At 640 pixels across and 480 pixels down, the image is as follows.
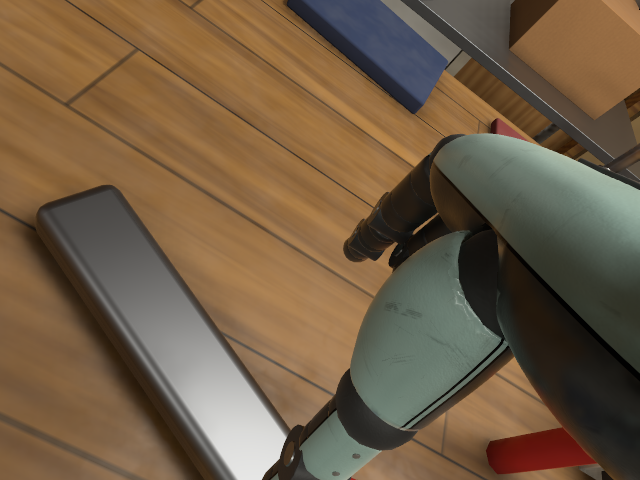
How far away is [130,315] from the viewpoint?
1.113 ft

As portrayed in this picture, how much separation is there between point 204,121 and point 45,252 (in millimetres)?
234

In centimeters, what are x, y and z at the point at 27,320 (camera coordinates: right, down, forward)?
(-22.1, 6.1, 34.0)

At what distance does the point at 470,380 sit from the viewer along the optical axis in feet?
0.300

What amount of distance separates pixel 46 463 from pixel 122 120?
0.323m

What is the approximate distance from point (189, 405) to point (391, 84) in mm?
604

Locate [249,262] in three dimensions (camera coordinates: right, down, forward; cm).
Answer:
(-7.3, 2.3, 46.2)

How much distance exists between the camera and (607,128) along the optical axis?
142.1 cm

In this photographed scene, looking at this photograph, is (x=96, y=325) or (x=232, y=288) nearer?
(x=96, y=325)

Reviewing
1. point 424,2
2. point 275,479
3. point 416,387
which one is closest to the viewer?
point 416,387

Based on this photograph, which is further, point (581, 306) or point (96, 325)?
point (96, 325)

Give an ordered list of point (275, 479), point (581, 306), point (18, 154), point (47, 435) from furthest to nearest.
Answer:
point (18, 154)
point (47, 435)
point (275, 479)
point (581, 306)

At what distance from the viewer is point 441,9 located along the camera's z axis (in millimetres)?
1212

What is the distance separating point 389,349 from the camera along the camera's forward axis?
3.75 inches

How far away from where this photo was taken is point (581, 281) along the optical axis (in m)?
0.064

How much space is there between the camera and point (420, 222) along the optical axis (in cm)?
16.3

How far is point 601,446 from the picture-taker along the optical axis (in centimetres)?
6.1

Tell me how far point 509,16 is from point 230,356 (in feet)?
5.125

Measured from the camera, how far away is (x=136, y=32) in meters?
0.541

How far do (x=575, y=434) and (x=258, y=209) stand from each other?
45.3cm

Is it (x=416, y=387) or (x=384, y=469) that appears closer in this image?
(x=416, y=387)

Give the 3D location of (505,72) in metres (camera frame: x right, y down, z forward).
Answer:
(0.509, -0.460, 1.233)

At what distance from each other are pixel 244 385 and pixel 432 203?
0.862 ft
